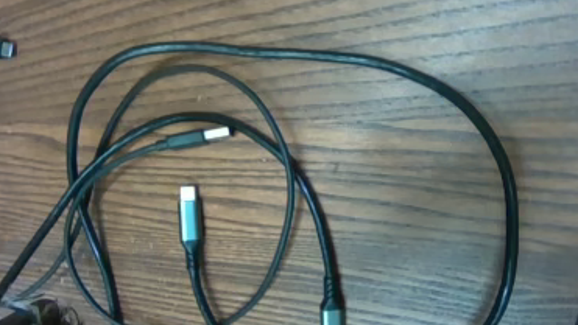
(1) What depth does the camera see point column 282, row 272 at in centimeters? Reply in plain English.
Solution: The camera sees point column 282, row 272 at a depth of 25.7 centimeters.
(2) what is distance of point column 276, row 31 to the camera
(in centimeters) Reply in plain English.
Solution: Measured from the camera, point column 276, row 31 is 23.8 centimeters away.
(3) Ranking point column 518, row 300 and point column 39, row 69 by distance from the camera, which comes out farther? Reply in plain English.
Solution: Between point column 518, row 300 and point column 39, row 69, the greater distance from the camera belongs to point column 39, row 69.
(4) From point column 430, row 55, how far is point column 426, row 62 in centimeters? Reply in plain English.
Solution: Point column 430, row 55 and point column 426, row 62 are 0.4 centimeters apart.
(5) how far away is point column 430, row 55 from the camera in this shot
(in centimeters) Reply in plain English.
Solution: The image puts point column 430, row 55 at a depth of 21.2 centimeters.
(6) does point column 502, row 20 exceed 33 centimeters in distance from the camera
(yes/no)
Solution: no
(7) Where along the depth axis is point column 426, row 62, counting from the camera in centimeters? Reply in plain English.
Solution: From the lens, point column 426, row 62 is about 21.3 centimeters away.
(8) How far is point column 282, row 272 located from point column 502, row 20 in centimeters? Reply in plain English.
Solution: Point column 282, row 272 and point column 502, row 20 are 15.6 centimeters apart.
